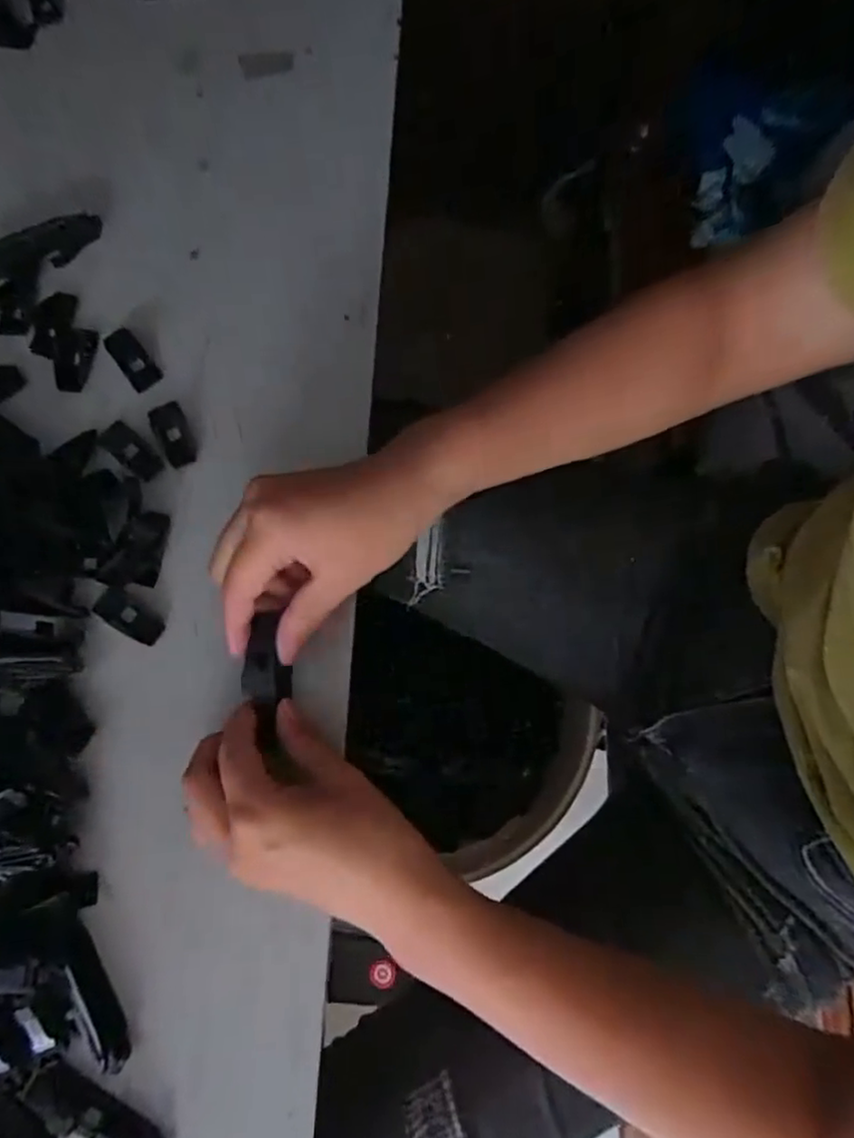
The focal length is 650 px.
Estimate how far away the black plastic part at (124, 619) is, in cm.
35.9
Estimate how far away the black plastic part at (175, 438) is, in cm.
37.7
